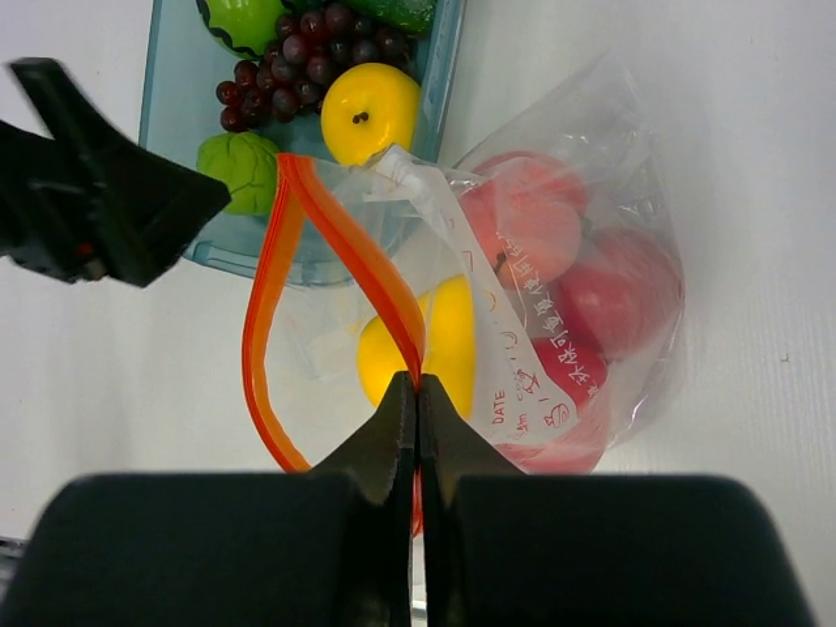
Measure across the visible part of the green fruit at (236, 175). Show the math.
True size ≈ 6.2 cm
Endpoints: (234, 213), (239, 134)
Size in pixels = √((239 - 234)² + (213 - 134)²) = 79 px
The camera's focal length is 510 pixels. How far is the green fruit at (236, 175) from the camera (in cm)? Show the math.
Distance = focal length × true size / size in pixels = 510 × 6.2 / 79 = 40.0 cm
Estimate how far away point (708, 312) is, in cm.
33.1
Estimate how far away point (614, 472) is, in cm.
35.7
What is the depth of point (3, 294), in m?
0.613
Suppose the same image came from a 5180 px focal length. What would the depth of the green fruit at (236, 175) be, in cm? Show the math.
Distance = focal length × true size / size in pixels = 5180 × 6.2 / 79 = 406.5 cm
